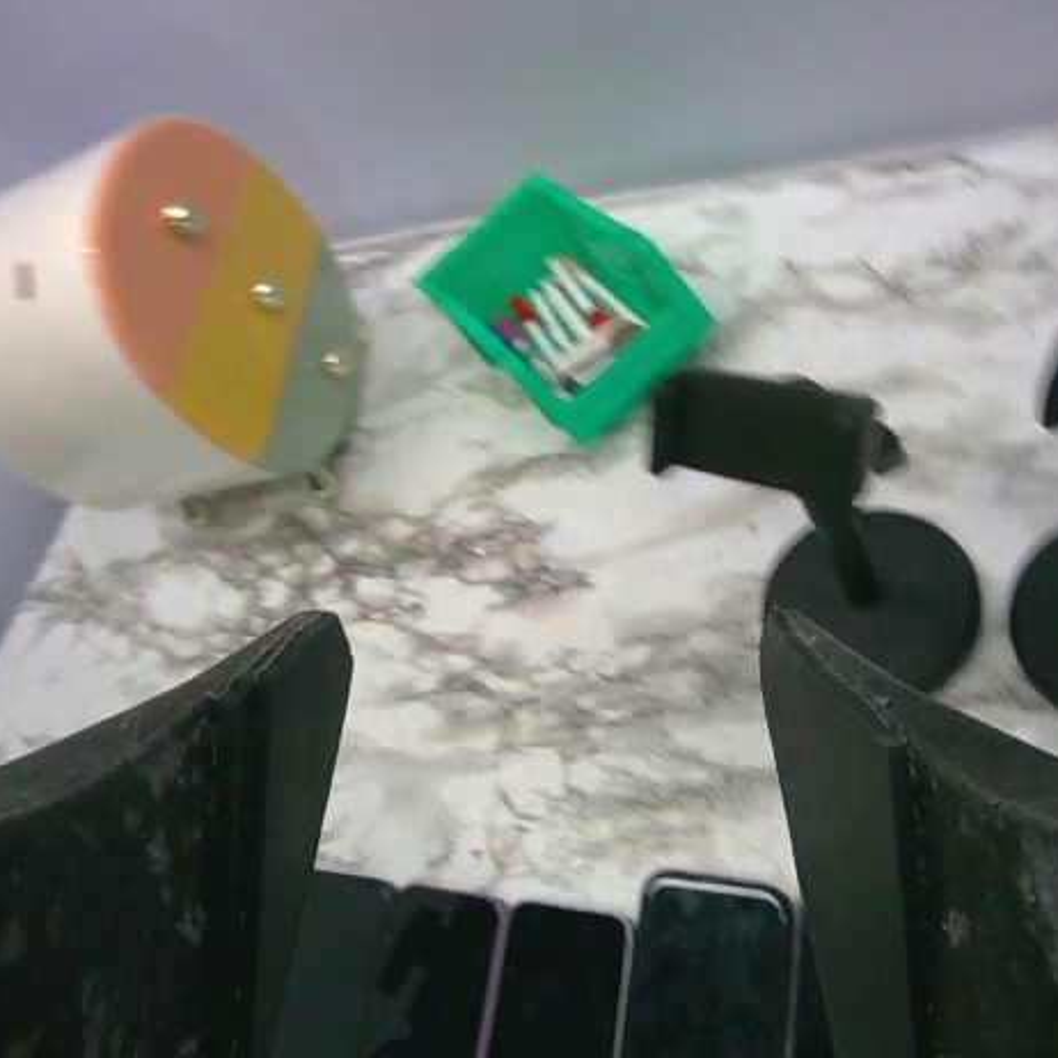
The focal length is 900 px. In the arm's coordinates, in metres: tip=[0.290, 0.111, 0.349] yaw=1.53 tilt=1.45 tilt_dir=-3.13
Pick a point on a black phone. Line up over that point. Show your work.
Black phone: at (443, 933)
Going straight down, the gripper lands at: (860, 918)
Offset right in the image ~ -0.216 m
Offset up in the image ~ 0.005 m
Image right, in the arm's axes = (cos(yaw), sin(yaw)) = (cos(1.53), sin(1.53)) = (0.041, 0.999)
Image up, in the arm's axes = (-sin(yaw), cos(yaw)) = (-0.999, 0.041)
Move = offset right * image right + offset up * image up = -0.216 * (0.041, 0.999) + 0.005 * (-0.999, 0.041) = (-0.014, -0.216) m
New position = tip + move = (0.290, 0.111) + (-0.014, -0.216) = (0.276, -0.105) m
Length of the move = sqrt((-0.014)**2 + (-0.216)**2) = 0.216 m
Lined up before the move (within 0.02 m)? 0.216 >= 0.02, so no
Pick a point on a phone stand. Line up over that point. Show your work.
Phone stand: at (885, 578)
Going straight down, the gripper lands at: (860, 918)
Offset right in the image ~ 0.042 m
Offset up in the image ~ 0.158 m
Image right, in the arm's axes = (cos(yaw), sin(yaw)) = (cos(1.53), sin(1.53)) = (0.041, 0.999)
Image up, in the arm's axes = (-sin(yaw), cos(yaw)) = (-0.999, 0.041)
Move = offset right * image right + offset up * image up = 0.042 * (0.041, 0.999) + 0.158 * (-0.999, 0.041) = (-0.156, 0.048) m
New position = tip + move = (0.290, 0.111) + (-0.156, 0.048) = (0.134, 0.159) m
Length of the move = sqrt((-0.156)**2 + 0.048**2) = 0.163 m
Lined up before the move (within 0.02 m)? 0.163 >= 0.02, so no
